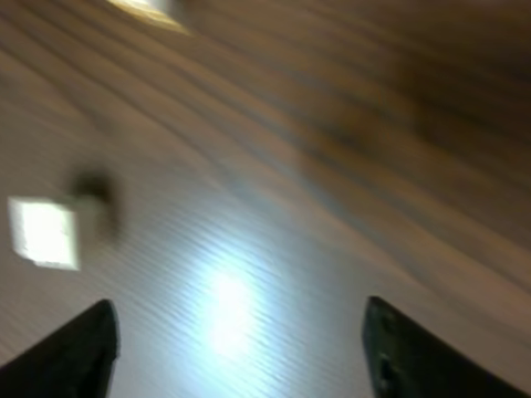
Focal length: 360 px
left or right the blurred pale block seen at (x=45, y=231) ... left
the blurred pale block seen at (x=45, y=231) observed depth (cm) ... 18.0
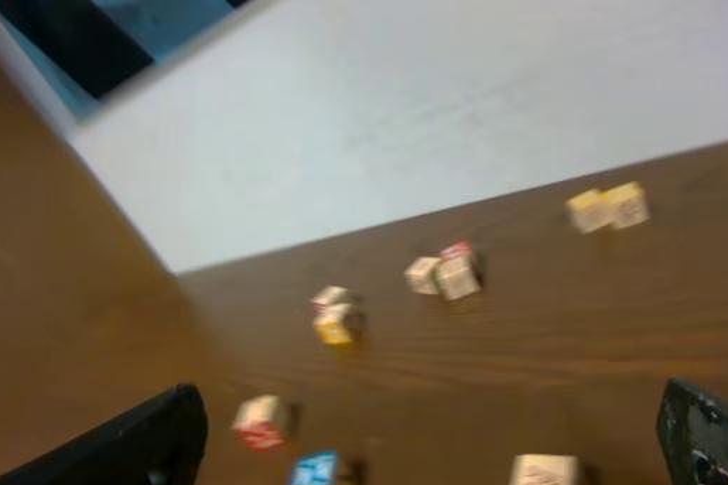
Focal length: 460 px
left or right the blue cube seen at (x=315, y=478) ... left
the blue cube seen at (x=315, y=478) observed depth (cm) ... 30.0
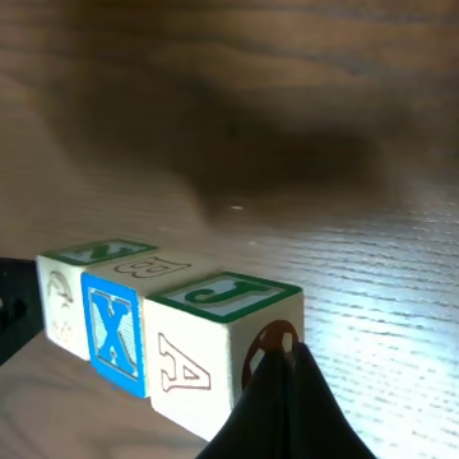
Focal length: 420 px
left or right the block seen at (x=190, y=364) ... left
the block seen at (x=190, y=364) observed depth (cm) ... 9.5
